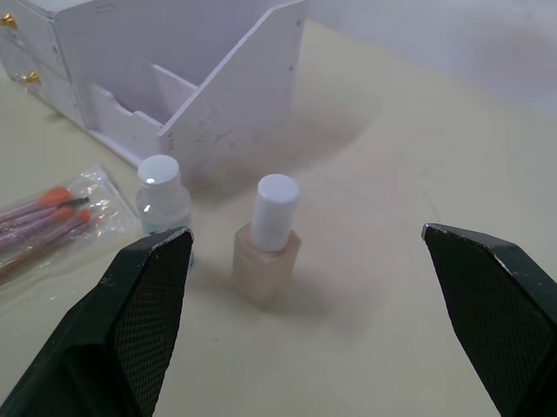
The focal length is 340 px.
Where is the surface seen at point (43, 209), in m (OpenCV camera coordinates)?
(-0.198, 0.002, 0.281)

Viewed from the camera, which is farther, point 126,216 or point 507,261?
point 126,216

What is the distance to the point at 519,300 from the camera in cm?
6.3

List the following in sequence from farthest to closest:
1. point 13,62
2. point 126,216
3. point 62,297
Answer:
point 13,62 > point 126,216 > point 62,297

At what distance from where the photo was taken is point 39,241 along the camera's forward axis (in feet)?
0.86

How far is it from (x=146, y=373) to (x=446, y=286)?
0.248 feet

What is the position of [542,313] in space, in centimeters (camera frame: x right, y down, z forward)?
(4.5, 1.8, 5.9)

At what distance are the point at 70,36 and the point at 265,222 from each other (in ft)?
0.79

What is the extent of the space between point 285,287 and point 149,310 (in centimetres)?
20.3

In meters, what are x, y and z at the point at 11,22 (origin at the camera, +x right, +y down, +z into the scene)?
(-0.244, -0.168, 0.306)

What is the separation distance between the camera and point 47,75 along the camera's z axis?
328mm

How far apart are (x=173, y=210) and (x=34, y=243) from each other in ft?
0.47

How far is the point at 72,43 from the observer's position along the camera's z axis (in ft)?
0.93

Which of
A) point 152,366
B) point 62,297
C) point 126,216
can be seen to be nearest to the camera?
point 152,366

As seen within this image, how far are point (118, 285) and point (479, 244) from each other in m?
0.08

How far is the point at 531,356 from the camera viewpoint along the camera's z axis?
0.199 feet

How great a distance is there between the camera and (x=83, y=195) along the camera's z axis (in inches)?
11.83

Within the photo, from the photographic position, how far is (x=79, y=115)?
0.34 m

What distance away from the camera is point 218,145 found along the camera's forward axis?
0.34 metres

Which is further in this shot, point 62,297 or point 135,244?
point 62,297

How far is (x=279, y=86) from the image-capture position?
0.37 metres

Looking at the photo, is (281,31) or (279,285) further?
(281,31)

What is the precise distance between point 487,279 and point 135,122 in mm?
291
